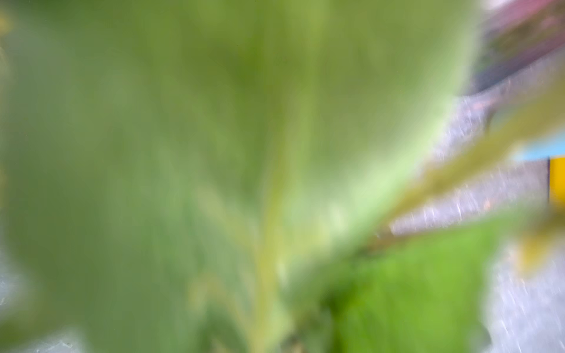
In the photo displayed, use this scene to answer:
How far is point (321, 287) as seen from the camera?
4.05 inches

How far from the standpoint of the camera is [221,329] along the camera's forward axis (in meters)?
0.074
